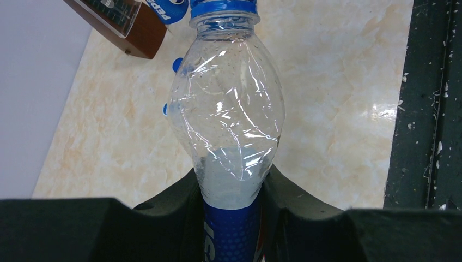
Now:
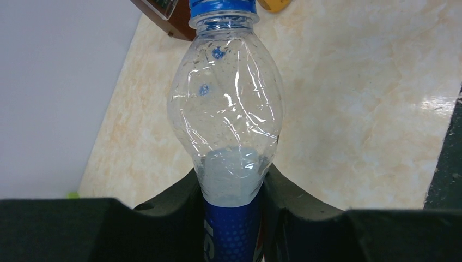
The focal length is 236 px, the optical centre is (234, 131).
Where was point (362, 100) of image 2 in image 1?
[323, 110]
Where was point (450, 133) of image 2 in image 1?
[396, 134]
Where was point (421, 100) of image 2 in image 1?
[371, 107]
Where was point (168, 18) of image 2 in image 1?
[125, 36]
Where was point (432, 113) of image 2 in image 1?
[380, 118]
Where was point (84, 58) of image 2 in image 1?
[24, 78]
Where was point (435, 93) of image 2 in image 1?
[381, 101]
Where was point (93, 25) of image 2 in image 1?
[34, 42]
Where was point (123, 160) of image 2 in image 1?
[80, 189]
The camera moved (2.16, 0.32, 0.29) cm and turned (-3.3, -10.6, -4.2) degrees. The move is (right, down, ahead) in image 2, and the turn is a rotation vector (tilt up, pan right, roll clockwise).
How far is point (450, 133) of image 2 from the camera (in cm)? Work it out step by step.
In image 1: (396, 134)
Lens distortion: small
With the camera's turn undone = (396, 134) rotated by (3.3, 10.6, 4.2) degrees = (470, 135)
Parallax in x = 470 - 450 = 20 px
Pixels from centre = 470 - 234 = 236 px
Depth = (focal length * move right - pixels from centre * move ahead) / parallax = (236 * 2.16 - 236 * 0.29) / 20 = (509.76 - 68.44) / 20 = 441.32 / 20 = 22.1 cm
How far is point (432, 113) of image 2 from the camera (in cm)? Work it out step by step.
In image 1: (380, 118)
Lens distortion: small
With the camera's turn undone = (380, 118) rotated by (3.3, 10.6, 4.2) degrees = (451, 115)
Parallax in x = 451 - 432 = 19 px
Pixels from centre = 451 - 234 = 217 px
Depth = (focal length * move right - pixels from centre * move ahead) / parallax = (236 * 2.16 - 217 * 0.29) / 19 = (509.76 - 62.93) / 19 = 446.83 / 19 = 23.5 cm
